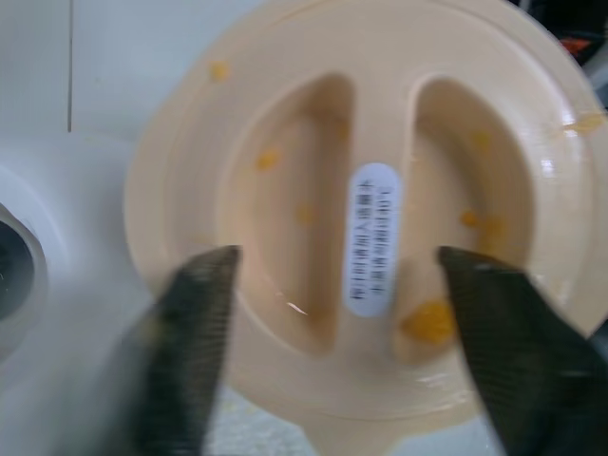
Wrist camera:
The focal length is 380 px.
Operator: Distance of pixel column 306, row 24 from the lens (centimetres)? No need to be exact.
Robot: 10
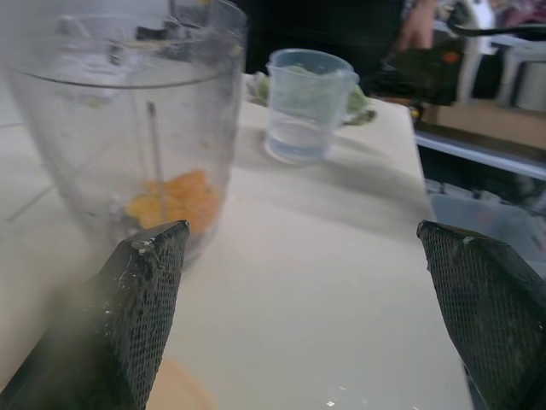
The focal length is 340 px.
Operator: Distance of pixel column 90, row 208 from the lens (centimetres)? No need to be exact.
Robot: 20
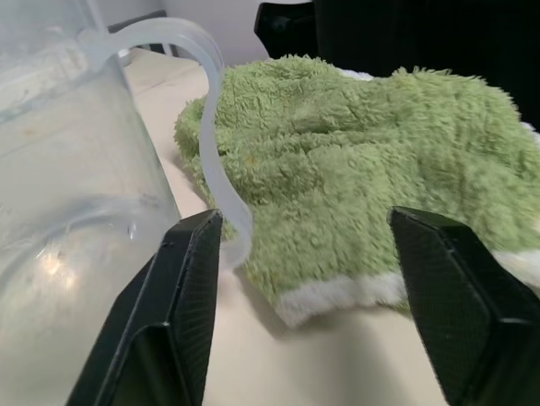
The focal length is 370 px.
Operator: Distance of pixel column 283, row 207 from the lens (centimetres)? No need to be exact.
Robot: 14
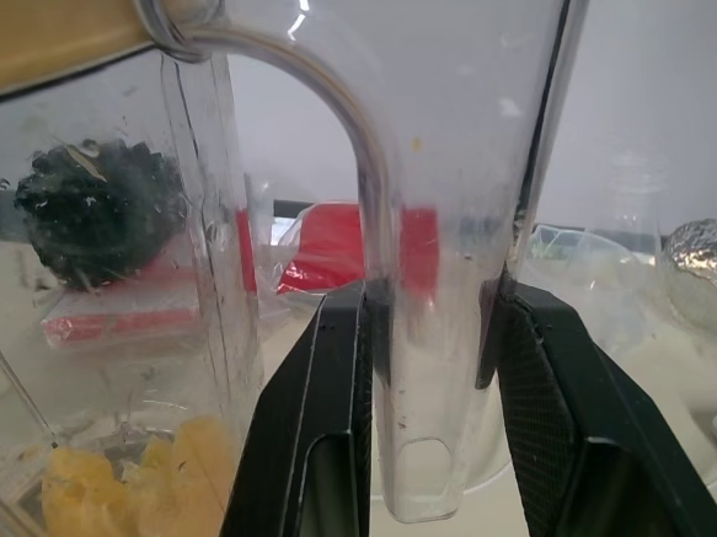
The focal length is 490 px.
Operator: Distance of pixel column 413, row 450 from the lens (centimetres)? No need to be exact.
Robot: 11
